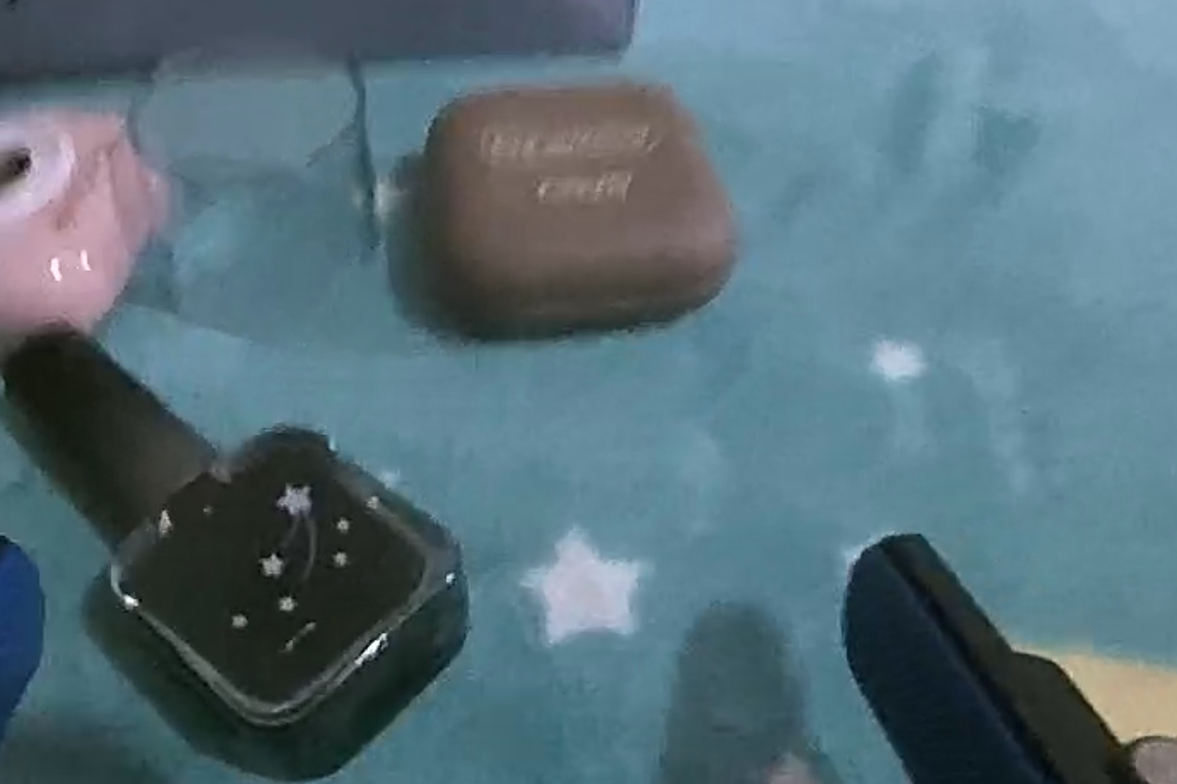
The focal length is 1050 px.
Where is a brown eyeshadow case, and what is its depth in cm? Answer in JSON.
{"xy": [565, 204], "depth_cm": 16.4}
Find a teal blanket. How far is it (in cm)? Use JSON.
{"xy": [1124, 290], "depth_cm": 16.6}
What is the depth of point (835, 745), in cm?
11.5
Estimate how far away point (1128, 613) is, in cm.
12.1
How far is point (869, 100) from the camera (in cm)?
20.8
